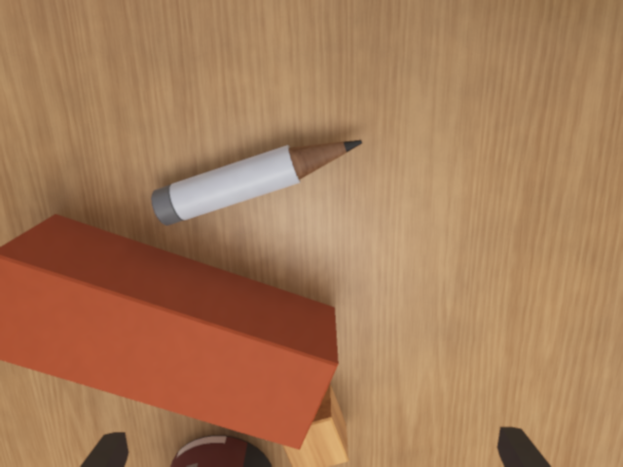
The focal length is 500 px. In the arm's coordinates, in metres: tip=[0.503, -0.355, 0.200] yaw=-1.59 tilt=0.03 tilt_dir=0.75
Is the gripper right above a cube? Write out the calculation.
Cube: pixel (323, 438)
Spot straight below the gripper: (315, 254)
Error right in the picture: about 0.004 m
Error up in the picture: about -0.094 m
Picture right, in the arm's axes = (cos(yaw), sin(yaw)) = (cos(-1.59), sin(-1.59)) = (-0.019, -1.000)
Picture up, in the arm's axes = (-sin(yaw), cos(yaw)) = (1.000, -0.019)
Move = error right * picture right + error up * picture up = 0.004 * (-0.019, -1.000) + (-0.094) * (1.000, -0.019) = (-0.094, -0.002) m
New position = tip + move = (0.503, -0.355) + (-0.094, -0.002) = (0.409, -0.357) m
Distance to move = sqrt((-0.094)^2 + (-0.002)^2) = 0.094 m
Lined up (within 0.02 m)? 0.094 >= 0.02, so no
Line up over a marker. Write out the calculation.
Marker: pixel (243, 180)
Spot straight below the gripper: (315, 254)
Error right in the picture: about -0.033 m
Error up in the picture: about 0.045 m
Picture right, in the arm's axes = (cos(yaw), sin(yaw)) = (cos(-1.59), sin(-1.59)) = (-0.019, -1.000)
Picture up, in the arm's axes = (-sin(yaw), cos(yaw)) = (1.000, -0.019)
Move = error right * picture right + error up * picture up = -0.033 * (-0.019, -1.000) + 0.045 * (1.000, -0.019) = (0.046, 0.032) m
New position = tip + move = (0.503, -0.355) + (0.046, 0.032) = (0.549, -0.323) m
Distance to move = sqrt(0.046^2 + 0.032^2) = 0.056 m
Lined up to begin with (within 0.02 m)? 0.056 >= 0.02, so no
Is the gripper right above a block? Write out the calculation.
Block: pixel (164, 330)
Spot straight below the gripper: (315, 254)
Error right in the picture: about -0.066 m
Error up in the picture: about -0.013 m
Picture right, in the arm's axes = (cos(yaw), sin(yaw)) = (cos(-1.59), sin(-1.59)) = (-0.019, -1.000)
Picture up, in the arm's axes = (-sin(yaw), cos(yaw)) = (1.000, -0.019)
Move = error right * picture right + error up * picture up = -0.066 * (-0.019, -1.000) + (-0.013) * (1.000, -0.019) = (-0.012, 0.066) m
New position = tip + move = (0.503, -0.355) + (-0.012, 0.066) = (0.491, -0.289) m
Distance to move = sqrt((-0.012)^2 + 0.066^2) = 0.067 m
Lined up (within 0.02 m)? 0.067 >= 0.02, so no
